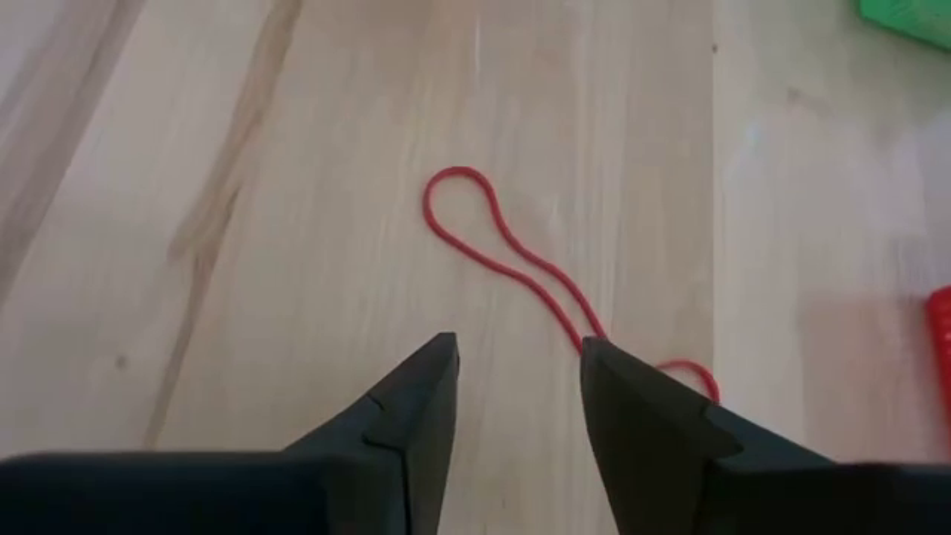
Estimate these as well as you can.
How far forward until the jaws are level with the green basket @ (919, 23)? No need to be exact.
22 centimeters
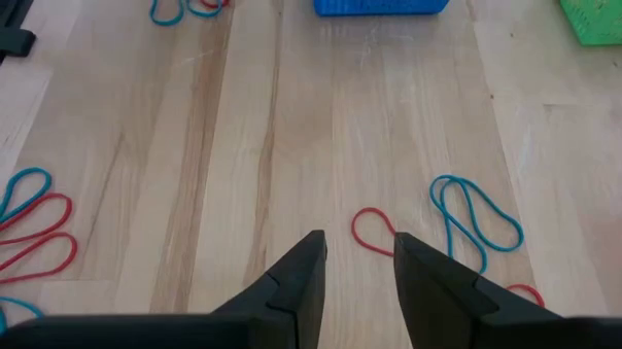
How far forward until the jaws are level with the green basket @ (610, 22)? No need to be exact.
23 centimeters
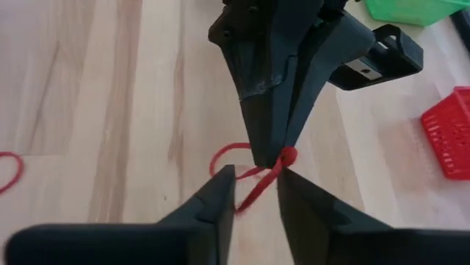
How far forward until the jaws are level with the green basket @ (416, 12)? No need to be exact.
31 centimeters
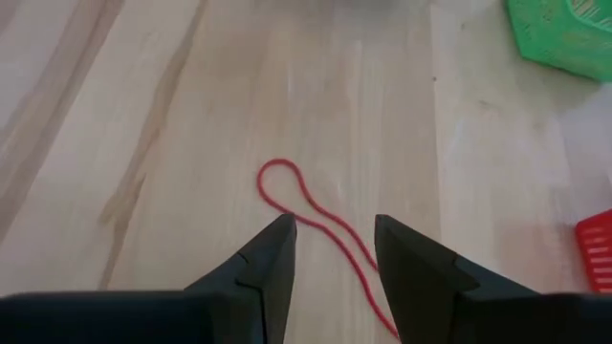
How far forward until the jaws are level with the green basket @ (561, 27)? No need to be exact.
20 centimeters
